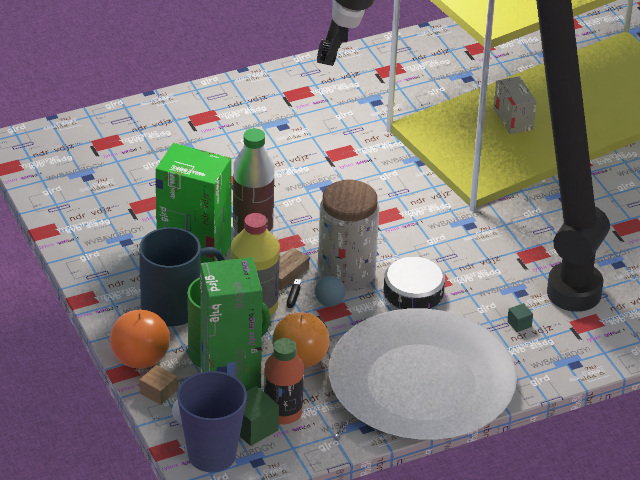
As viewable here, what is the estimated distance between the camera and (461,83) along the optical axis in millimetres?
3834

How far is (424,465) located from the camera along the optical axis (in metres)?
4.07

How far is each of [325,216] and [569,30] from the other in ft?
1.46

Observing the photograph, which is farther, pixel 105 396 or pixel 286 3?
pixel 286 3

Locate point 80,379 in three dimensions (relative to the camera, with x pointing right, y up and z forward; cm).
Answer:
(-40.9, -23.8, 420.3)

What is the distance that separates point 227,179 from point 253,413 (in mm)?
384

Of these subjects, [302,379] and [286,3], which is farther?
[286,3]

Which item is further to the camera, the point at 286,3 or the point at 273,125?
the point at 286,3

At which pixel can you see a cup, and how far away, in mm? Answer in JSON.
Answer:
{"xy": [212, 418], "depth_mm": 3111}

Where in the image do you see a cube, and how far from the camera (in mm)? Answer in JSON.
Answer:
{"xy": [520, 317], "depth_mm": 3395}

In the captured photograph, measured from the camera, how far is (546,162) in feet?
12.04

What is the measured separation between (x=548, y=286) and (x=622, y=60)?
1.843 feet

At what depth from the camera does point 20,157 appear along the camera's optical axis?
3666 mm

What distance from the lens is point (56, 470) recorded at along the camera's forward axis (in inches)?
159.09

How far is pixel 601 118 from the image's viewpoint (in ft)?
12.31

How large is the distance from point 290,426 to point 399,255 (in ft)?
1.25

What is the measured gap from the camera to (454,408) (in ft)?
10.78

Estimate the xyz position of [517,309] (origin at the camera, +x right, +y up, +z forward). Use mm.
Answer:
(273, -96, 3407)

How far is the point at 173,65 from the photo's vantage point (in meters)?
4.88
